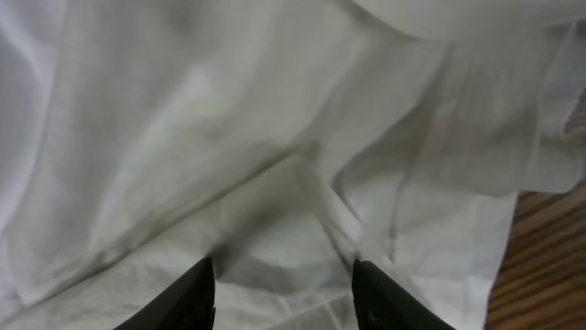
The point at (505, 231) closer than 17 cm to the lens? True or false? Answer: True
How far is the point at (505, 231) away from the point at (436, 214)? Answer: 2.3 cm
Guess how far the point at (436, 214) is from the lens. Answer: 9.6 cm
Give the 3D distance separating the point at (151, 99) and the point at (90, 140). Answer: 2.5 cm
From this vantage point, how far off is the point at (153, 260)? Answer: 10.7 cm
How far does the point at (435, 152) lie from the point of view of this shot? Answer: 9.0 cm
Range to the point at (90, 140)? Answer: 9.5 cm
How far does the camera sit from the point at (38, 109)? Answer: 9.2 cm
